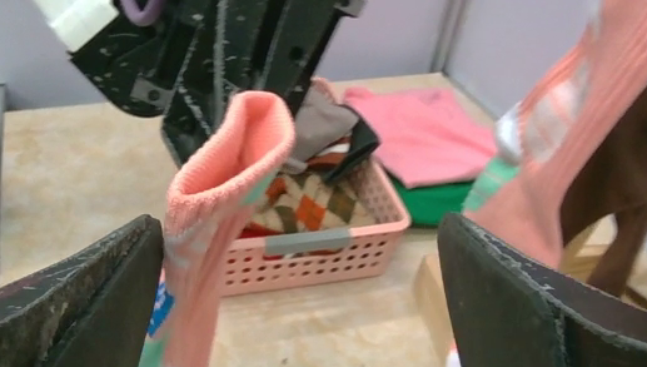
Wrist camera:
Between the spot at pixel x=462, y=165 and the spot at pixel x=285, y=261, what's closest to the camera? -> spot at pixel x=285, y=261
As seen in the photo, which lies farther from the camera: the spot at pixel x=247, y=138 or the spot at pixel x=5, y=308? -> spot at pixel x=247, y=138
For this image, determine the depth of the spot at x=217, y=223. Measure in millimeters. -> 145
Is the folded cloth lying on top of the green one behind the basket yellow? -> No, the cloth lying on top of the green one is pink.
Checking: how far is the spot at pixel x=100, y=83 from my camera right now in millimeters? -> 336
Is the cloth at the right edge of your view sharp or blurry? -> Somewhat blurry.
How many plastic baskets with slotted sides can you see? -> There is one plastic basket with slotted sides.
